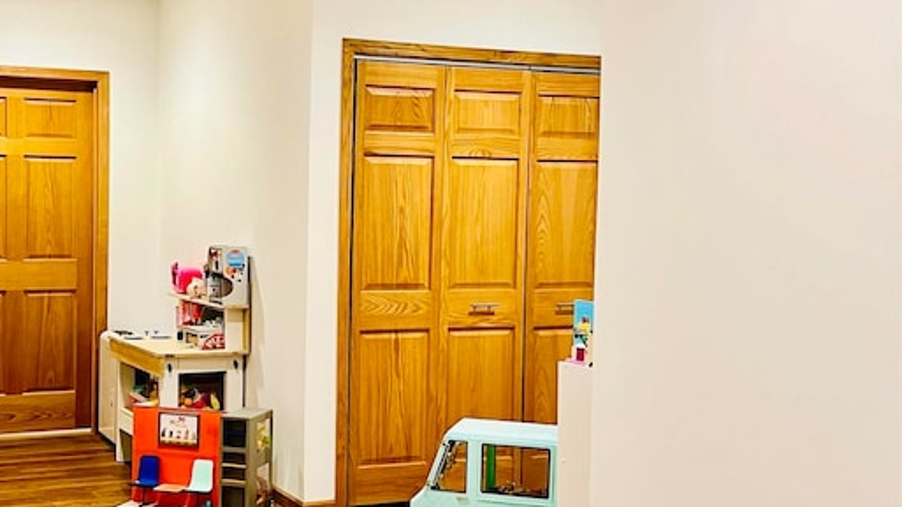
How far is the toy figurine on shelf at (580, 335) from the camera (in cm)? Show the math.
Edges: (583, 299), (580, 364)
Real span ≈ 20.4 cm
Span in the image = √((583 - 580)² + (364 - 299)²) = 65 px
Focal length ≈ 1350 px
Distance = focal length · real span / span in the image = 1350 · 20.4 / 65 = 423.7 cm
